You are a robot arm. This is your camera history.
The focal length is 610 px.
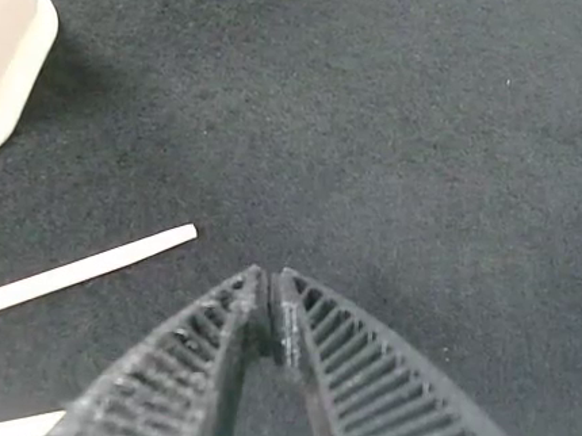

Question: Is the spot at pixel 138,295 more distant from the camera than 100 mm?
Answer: Yes

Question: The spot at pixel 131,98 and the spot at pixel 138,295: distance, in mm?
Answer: 68

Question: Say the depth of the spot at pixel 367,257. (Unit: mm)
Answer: 191

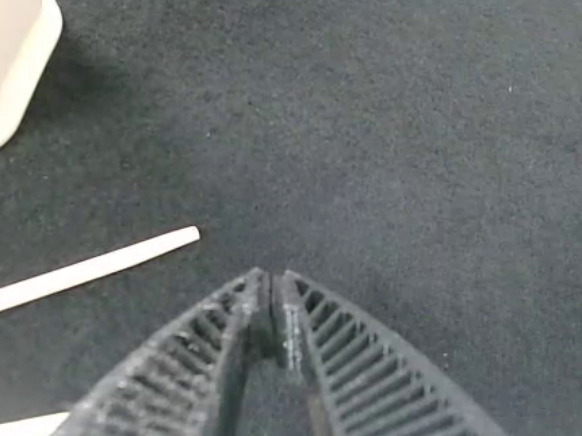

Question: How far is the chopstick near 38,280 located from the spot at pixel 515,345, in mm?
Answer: 141

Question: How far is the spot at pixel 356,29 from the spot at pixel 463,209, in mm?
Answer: 81

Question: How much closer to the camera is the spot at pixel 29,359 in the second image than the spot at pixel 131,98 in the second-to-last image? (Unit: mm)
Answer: 38

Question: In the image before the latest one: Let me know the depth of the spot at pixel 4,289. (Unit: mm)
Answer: 174

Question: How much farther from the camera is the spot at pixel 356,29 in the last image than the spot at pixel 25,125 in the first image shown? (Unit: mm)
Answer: 34

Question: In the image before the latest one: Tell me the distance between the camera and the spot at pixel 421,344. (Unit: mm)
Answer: 182

